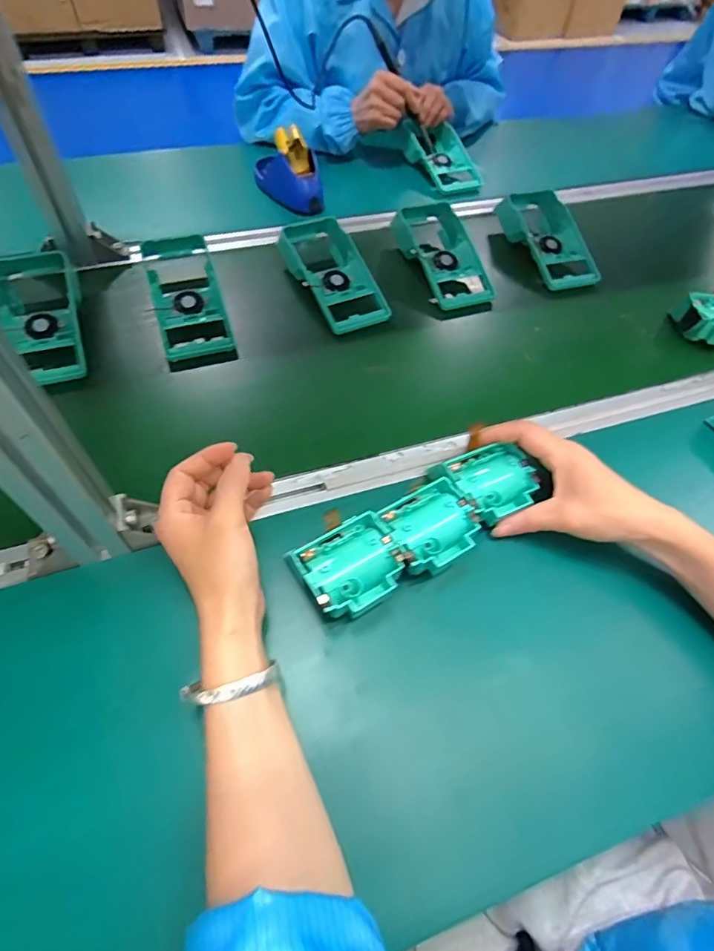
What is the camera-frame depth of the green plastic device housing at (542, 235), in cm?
72.4
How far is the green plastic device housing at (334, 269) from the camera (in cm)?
63.6
